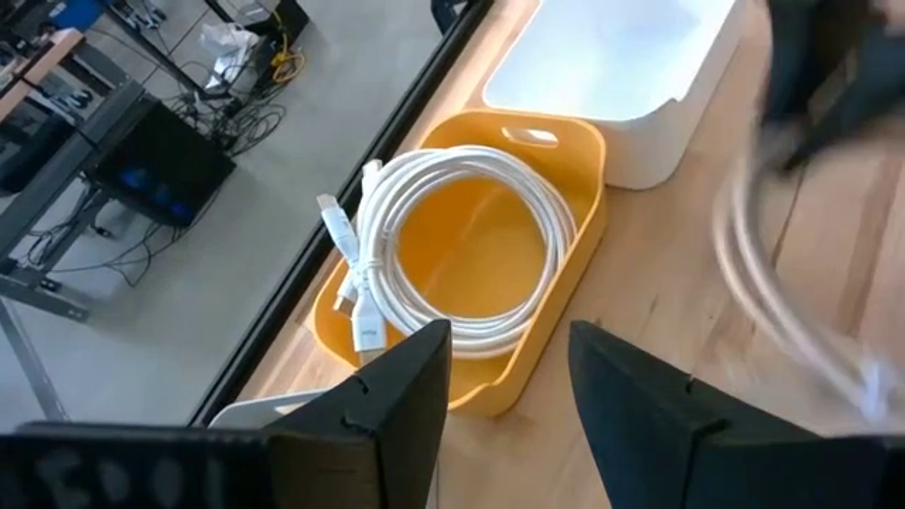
Input: Distance of the white coil seen at column 467, row 255 from the gripper fingertips? In inches, please.
Output: 10.9 in.
